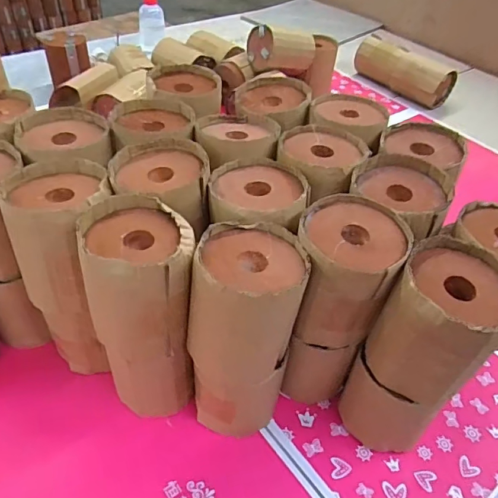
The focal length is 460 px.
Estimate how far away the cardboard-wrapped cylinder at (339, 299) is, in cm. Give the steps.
Edges: (380, 204), (283, 394)
True size ~ 19.7 cm
Size in the image = sqrt((380 - 283)**2 + (394 - 204)**2) = 213 px
Depth = focal length * true size / size in the image = 460 * 19.7 / 213 = 42.5 cm
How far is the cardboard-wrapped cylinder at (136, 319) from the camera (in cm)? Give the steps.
Edges: (140, 195), (140, 416)
True size ~ 19.9 cm
Size in the image = 416 - 195 = 221 px
Depth = focal length * true size / size in the image = 460 * 19.9 / 221 = 41.4 cm
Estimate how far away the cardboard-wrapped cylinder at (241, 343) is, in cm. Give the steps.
Edges: (256, 223), (239, 437)
True size ~ 18.9 cm
Size in the image = sqrt((256 - 239)**2 + (437 - 223)**2) = 215 px
Depth = focal length * true size / size in the image = 460 * 18.9 / 215 = 40.4 cm
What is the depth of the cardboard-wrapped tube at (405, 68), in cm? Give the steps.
Edges: (355, 51), (450, 93)
True size ~ 22.8 cm
Size in the image = sqrt((450 - 355)**2 + (93 - 51)**2) = 104 px
Depth = focal length * true size / size in the image = 460 * 22.8 / 104 = 100.8 cm
